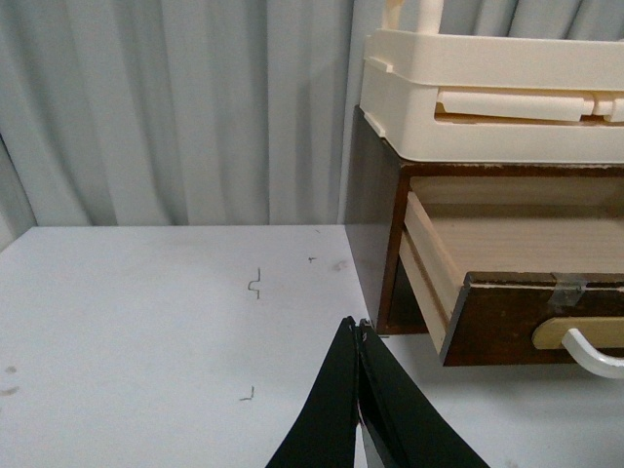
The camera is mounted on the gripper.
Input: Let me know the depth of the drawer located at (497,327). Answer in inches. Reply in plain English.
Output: Measured from the camera, the drawer located at (497,327) is 9.9 in away.
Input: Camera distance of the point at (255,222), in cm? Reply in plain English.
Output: The estimated depth of the point at (255,222) from the camera is 70.3 cm.
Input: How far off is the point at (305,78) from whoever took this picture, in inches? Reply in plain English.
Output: Along the camera's viewing axis, the point at (305,78) is 22.4 in out.
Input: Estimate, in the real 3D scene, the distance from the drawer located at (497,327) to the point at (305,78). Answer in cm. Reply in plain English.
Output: Taking depth into account, the drawer located at (497,327) and the point at (305,78) are 45.2 cm apart.
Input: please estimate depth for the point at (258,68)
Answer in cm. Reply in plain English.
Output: In camera coordinates, the point at (258,68) has a depth of 56.8 cm.
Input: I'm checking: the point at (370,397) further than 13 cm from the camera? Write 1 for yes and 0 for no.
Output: 0
